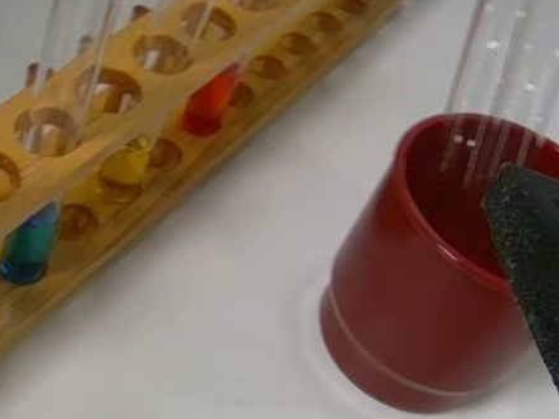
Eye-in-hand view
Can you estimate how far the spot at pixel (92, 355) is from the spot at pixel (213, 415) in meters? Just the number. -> 0.050
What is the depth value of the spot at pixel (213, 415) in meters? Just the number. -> 0.304
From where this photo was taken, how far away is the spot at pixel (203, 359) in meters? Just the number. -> 0.317
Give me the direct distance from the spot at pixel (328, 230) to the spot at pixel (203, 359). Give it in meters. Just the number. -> 0.096
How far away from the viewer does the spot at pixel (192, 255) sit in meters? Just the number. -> 0.347
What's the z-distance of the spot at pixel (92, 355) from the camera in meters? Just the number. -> 0.301
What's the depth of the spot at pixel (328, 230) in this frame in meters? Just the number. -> 0.383
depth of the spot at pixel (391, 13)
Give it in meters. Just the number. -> 0.503
